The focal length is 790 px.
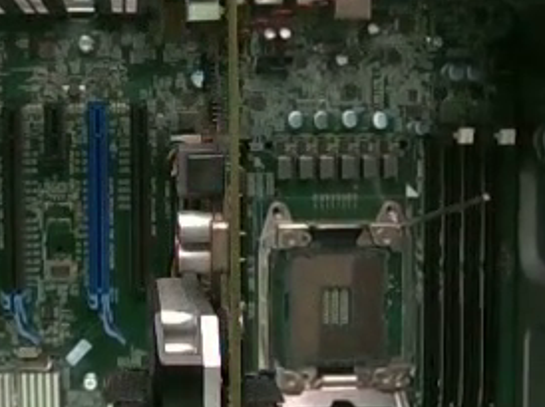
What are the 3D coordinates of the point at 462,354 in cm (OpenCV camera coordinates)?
(9.2, 7.4, 41.0)

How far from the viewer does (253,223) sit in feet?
1.266

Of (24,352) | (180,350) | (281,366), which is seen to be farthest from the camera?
(281,366)

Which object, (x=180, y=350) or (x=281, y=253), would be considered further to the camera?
(x=281, y=253)

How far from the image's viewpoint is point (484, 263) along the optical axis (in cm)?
40.9

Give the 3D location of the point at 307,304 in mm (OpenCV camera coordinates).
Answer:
(16, 49, 393)

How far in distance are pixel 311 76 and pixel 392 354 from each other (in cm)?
14.3

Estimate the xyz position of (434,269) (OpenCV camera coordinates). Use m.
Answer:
(0.078, 0.032, 0.404)

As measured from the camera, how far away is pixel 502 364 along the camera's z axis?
0.414 metres

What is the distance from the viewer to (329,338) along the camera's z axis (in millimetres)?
396

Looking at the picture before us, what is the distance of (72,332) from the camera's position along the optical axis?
0.374m

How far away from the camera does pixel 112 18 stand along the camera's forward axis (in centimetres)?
36.6

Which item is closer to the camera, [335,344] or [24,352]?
[24,352]

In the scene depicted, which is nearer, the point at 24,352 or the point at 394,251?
the point at 24,352

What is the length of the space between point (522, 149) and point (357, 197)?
8.4cm

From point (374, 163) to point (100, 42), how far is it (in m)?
0.145

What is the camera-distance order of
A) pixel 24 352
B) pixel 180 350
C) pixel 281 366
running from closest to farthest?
pixel 180 350, pixel 24 352, pixel 281 366

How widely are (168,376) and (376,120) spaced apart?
275 mm

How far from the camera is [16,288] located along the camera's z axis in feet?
1.196

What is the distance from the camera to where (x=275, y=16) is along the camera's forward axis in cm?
37.5

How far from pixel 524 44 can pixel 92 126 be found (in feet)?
0.697

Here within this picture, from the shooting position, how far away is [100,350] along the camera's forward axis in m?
0.378
